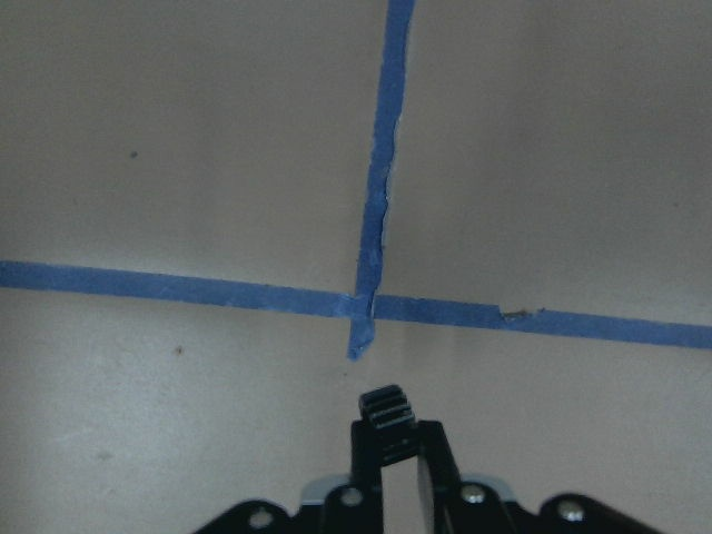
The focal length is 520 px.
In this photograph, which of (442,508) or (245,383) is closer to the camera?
(442,508)

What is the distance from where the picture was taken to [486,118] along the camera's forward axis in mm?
201

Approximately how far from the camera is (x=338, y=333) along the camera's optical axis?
0.206 meters

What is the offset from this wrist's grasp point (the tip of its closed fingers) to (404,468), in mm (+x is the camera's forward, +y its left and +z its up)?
(57, -8, -27)

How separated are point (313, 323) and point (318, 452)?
0.054 metres

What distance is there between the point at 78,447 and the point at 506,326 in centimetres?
17.7

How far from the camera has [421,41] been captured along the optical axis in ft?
0.642

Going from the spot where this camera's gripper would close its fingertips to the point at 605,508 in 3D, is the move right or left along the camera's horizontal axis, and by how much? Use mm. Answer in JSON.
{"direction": "right", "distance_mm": 39}

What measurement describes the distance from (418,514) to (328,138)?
160 millimetres

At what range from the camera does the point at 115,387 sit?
20.1cm

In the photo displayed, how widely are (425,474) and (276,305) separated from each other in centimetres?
9.6

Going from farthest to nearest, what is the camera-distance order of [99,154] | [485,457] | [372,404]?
[485,457] > [99,154] > [372,404]

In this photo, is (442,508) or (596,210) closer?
(442,508)

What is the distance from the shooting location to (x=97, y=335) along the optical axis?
198 mm

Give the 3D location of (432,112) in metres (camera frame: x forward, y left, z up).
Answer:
(0.199, -0.028, 0.059)

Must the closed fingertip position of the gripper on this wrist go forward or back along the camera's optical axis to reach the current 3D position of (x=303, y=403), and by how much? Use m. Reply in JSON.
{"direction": "forward", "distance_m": 0.048}

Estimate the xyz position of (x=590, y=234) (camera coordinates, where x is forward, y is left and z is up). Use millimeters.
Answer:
(211, -95, 13)

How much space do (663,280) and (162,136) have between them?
0.686ft

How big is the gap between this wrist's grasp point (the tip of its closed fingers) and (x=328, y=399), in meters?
0.055

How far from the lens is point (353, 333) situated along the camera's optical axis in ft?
0.678

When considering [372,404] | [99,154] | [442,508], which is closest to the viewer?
[442,508]

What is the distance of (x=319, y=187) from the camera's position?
199mm

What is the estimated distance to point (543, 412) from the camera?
21.9 centimetres

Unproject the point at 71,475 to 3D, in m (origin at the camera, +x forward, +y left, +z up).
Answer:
(0.204, 0.113, -0.083)

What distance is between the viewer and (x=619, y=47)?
203 mm

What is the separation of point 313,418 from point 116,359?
8.0cm

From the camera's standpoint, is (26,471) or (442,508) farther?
(26,471)
